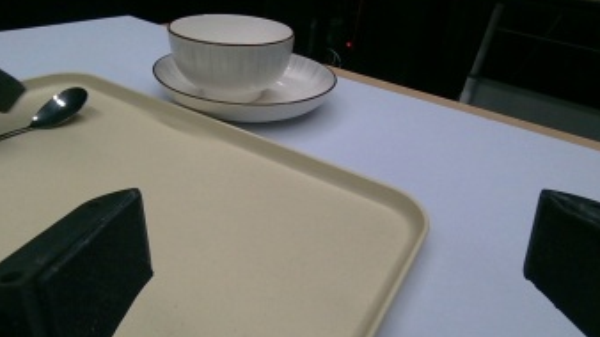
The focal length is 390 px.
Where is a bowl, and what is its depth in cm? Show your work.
Position in the image: (231, 48)
Edges: (174, 58), (288, 58)
Size in pixels = 288 − 174 = 114 px
Physical size ≈ 9.8 cm
Depth = focal length × physical size ÷ size in pixels = 390 × 9.8 ÷ 114 = 33.5 cm
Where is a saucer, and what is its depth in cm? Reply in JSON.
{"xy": [274, 107], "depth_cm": 32.3}
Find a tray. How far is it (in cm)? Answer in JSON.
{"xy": [286, 238], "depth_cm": 22.7}
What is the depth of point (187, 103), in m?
0.328
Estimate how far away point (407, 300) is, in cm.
20.0
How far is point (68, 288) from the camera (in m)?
0.062
